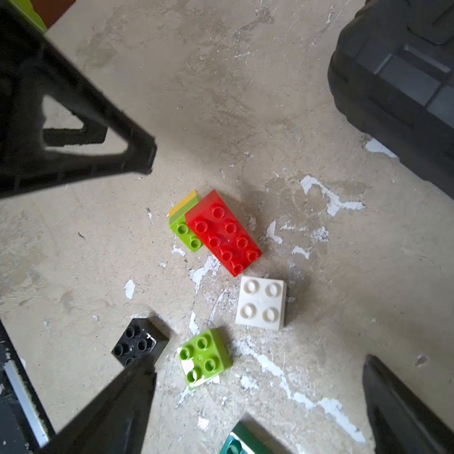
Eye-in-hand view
<question>is it lined up with the lime green brick at (206,360) within 39 millimetres or not
Return a boolean.</question>
<answer>false</answer>
<question>From this vantage point, how far off is the lime green brick at (206,360), in millimetres? A rough figure will do. Write numbers in words.</question>
<answer>one hundred ninety-three millimetres</answer>
